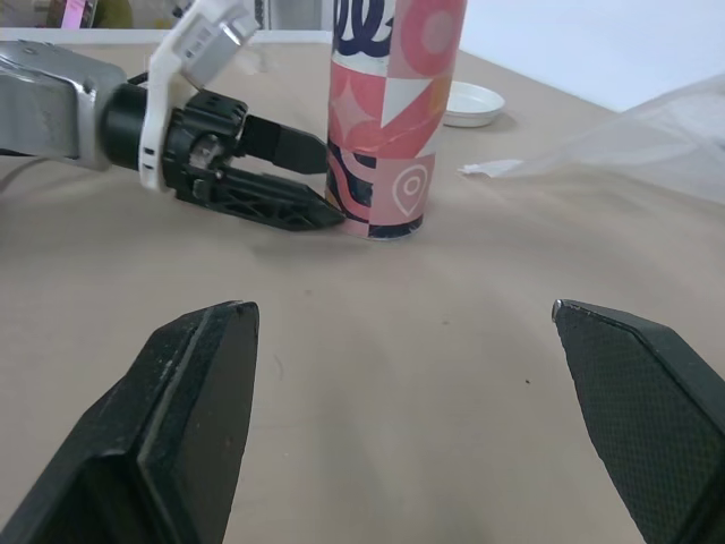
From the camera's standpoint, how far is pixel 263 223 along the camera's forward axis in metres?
0.27

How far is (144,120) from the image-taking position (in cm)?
24.5

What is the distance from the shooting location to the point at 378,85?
8.81 inches

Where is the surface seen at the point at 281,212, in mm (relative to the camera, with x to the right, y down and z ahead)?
(-48, -35, 259)

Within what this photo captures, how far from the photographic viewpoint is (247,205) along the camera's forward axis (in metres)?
0.25

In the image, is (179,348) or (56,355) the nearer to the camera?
(179,348)

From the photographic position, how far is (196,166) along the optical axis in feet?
0.80

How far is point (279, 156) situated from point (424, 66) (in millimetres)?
132

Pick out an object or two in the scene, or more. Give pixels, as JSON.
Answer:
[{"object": "white lid", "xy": [472, 103]}]

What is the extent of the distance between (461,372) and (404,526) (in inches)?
2.86

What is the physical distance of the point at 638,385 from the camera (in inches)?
2.84

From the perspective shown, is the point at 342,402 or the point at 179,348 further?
the point at 342,402

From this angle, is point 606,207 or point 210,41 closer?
point 210,41

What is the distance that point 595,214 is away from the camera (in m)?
0.33

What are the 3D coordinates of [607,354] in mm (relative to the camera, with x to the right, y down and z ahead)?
(45, 15, 82)

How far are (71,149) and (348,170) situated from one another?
15.5cm

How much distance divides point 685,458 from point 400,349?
15.1 cm

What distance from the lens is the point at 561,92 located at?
0.64m
